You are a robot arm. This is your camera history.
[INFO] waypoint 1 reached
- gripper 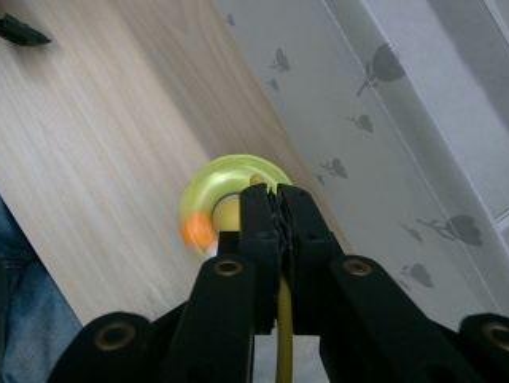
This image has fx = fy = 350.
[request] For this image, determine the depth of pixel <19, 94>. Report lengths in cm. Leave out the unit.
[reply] 32.4
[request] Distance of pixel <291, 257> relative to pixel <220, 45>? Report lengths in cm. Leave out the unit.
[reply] 31.6
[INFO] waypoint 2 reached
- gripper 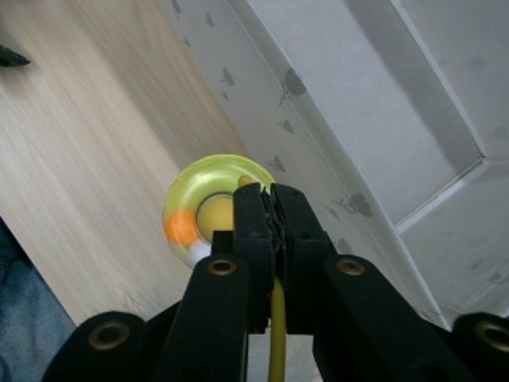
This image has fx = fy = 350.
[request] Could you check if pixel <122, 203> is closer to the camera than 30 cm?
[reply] no
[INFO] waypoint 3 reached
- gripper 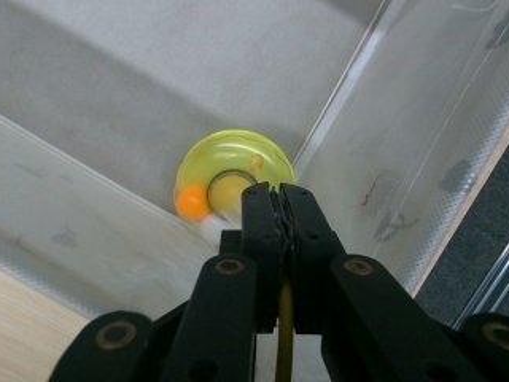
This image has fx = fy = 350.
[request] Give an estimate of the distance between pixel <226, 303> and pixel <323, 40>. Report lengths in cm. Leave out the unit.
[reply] 27.4
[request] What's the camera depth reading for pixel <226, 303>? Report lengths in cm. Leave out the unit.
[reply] 6.3
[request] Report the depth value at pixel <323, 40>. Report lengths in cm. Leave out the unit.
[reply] 28.7
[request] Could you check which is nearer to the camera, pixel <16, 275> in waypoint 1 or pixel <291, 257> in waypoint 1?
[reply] pixel <291, 257> in waypoint 1
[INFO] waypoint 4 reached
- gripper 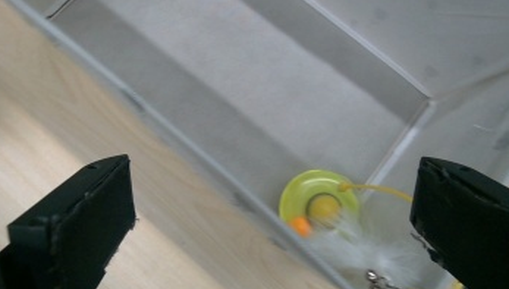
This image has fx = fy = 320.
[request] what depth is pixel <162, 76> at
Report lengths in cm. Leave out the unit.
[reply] 39.9
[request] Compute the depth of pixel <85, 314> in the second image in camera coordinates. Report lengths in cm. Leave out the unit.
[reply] 37.0
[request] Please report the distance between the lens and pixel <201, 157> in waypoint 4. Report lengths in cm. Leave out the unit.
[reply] 19.0
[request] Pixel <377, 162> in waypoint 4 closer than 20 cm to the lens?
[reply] no
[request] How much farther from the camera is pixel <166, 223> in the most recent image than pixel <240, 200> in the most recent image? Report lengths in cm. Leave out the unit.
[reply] 16.7
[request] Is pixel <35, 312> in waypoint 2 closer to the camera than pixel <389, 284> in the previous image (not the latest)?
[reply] no
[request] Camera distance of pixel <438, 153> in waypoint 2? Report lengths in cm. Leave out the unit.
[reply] 46.1
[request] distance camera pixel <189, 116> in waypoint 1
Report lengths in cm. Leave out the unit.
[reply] 34.6
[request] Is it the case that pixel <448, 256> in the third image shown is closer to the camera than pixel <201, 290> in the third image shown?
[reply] no
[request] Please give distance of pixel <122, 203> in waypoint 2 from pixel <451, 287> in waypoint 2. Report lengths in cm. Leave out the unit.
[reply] 33.4
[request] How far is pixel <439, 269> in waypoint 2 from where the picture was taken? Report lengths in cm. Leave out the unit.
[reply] 33.6
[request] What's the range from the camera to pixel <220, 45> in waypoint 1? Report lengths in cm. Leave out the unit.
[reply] 35.2
